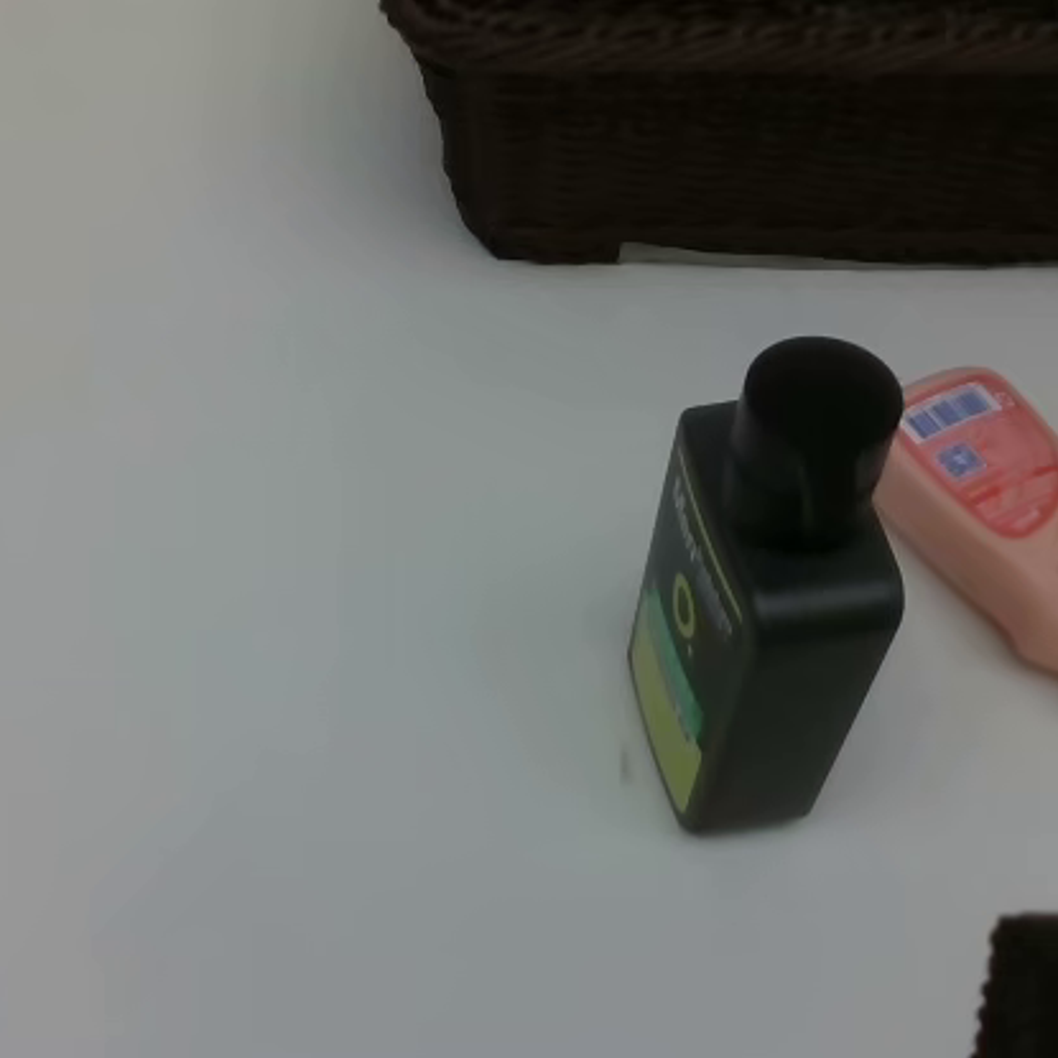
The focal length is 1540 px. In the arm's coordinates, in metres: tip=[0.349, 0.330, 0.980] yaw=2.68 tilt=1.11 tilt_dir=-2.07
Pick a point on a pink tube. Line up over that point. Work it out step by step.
Pink tube: at (1028, 526)
Going straight down, the gripper lands: below the picture
Offset right in the picture: about 0.180 m
Offset up in the picture: about 0.235 m
Picture right, in the arm's axes = (cos(yaw), sin(yaw)) = (cos(2.68), sin(2.68)) = (-0.895, 0.445)
Picture up, in the arm's axes = (-sin(yaw), cos(yaw)) = (-0.445, -0.895)
Move = offset right * picture right + offset up * picture up = 0.180 * (-0.895, 0.445) + 0.235 * (-0.445, -0.895) = (-0.266, -0.130) m
New position = tip + move = (0.349, 0.330) + (-0.266, -0.130) = (0.083, 0.200) m
Distance to move = sqrt((-0.266)^2 + (-0.130)^2) = 0.296 m
Already lined up (within 0.02 m)? 0.296 >= 0.02, so no
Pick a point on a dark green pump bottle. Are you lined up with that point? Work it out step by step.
Dark green pump bottle: at (758, 641)
Going straight down, the gripper lands: below the picture
Offset right in the picture: about 0.080 m
Offset up in the picture: about 0.149 m
Picture right, in the arm's axes = (cos(yaw), sin(yaw)) = (cos(2.68), sin(2.68)) = (-0.895, 0.445)
Picture up, in the arm's axes = (-sin(yaw), cos(yaw)) = (-0.445, -0.895)
Move = offset right * picture right + offset up * picture up = 0.080 * (-0.895, 0.445) + 0.149 * (-0.445, -0.895) = (-0.138, -0.098) m
New position = tip + move = (0.349, 0.330) + (-0.138, -0.098) = (0.211, 0.232) m
Distance to move = sqrt((-0.138)^2 + (-0.098)^2) = 0.169 m
Lined up (within 0.02 m)? 0.169 >= 0.02, so no
